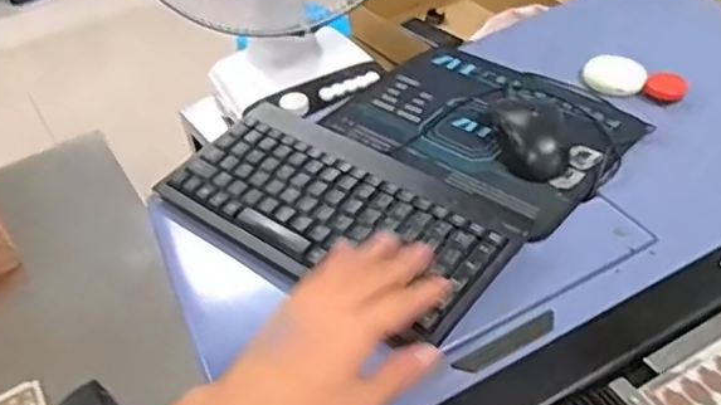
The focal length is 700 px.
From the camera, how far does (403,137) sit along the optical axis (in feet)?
2.224

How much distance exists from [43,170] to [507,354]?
2.751ft

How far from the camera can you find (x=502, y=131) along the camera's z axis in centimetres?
66.1

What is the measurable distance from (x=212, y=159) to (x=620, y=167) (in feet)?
1.181

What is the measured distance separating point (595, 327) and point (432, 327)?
118 mm

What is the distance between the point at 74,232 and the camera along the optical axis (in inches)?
39.57

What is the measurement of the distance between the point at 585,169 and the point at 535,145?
4.8 centimetres

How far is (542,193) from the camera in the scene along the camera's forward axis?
60.7cm

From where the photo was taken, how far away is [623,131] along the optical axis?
0.661m

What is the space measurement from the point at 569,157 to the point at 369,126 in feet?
0.631

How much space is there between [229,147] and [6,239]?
1.622 ft

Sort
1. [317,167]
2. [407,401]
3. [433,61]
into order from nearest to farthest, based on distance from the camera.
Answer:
[407,401]
[317,167]
[433,61]

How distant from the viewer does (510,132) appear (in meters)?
0.650

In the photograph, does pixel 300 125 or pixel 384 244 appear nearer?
pixel 384 244

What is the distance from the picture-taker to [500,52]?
30.33 inches

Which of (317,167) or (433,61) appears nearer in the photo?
(317,167)

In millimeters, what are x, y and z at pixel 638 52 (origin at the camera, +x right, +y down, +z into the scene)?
(299, -162, 770)

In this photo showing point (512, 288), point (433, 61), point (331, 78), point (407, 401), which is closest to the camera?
point (407, 401)

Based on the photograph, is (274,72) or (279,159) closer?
(279,159)

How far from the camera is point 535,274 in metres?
0.538

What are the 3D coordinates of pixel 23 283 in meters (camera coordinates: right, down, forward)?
(-0.472, 0.114, 0.969)

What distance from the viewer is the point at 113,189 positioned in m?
1.034

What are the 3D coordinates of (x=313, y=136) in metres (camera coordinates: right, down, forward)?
(-0.042, -0.060, 0.639)
